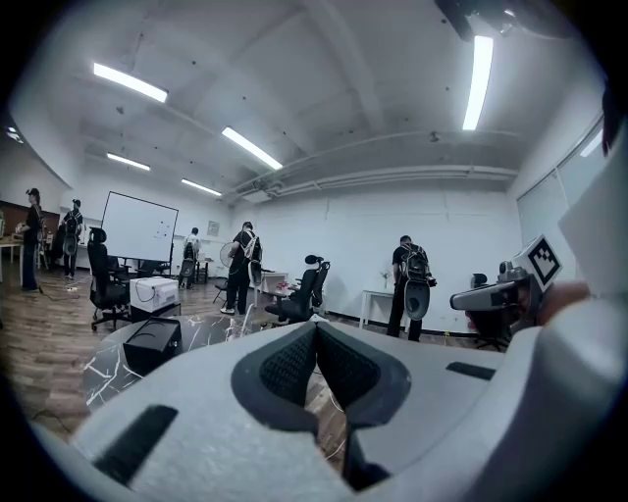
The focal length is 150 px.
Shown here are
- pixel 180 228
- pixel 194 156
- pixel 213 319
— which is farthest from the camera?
pixel 180 228

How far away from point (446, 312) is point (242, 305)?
12.286ft

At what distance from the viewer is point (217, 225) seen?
5260 mm

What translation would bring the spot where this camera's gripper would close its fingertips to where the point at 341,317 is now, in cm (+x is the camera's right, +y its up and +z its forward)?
(59.2, -136.7, 283.7)

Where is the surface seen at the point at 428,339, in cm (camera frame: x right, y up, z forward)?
(188.2, -147.4, 185.1)

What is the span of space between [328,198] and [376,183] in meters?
1.188

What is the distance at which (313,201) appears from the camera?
376.4 cm

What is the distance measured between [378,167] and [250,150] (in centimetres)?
258.8

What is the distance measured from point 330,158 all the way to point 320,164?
33.1cm

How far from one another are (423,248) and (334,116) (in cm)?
301.6

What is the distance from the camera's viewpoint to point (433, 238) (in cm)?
228.4

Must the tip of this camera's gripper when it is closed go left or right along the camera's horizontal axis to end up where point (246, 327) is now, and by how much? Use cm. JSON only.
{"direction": "left", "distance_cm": 33.0}

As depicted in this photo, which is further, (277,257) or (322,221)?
(277,257)

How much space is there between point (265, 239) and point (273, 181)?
5.735 feet

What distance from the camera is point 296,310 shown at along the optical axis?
5.724ft

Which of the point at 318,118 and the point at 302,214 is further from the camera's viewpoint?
the point at 302,214

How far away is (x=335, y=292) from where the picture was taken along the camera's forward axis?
311.3cm

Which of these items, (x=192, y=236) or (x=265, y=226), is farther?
(x=265, y=226)

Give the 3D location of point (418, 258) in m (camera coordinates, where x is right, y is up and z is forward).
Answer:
(1.359, -0.105, 1.686)

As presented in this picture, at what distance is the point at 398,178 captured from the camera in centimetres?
234.9

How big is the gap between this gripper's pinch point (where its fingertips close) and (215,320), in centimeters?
91.5

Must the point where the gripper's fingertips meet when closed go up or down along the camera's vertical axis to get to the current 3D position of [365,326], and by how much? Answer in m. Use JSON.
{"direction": "down", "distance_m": 1.385}

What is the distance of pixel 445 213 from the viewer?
2.196m

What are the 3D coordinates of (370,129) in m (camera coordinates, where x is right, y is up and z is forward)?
(1.164, 2.474, 2.433)

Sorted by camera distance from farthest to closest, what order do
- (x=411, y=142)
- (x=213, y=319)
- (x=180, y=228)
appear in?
(x=180, y=228) > (x=411, y=142) > (x=213, y=319)

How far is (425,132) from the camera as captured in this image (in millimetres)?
1517

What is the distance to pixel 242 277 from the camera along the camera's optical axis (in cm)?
252.3
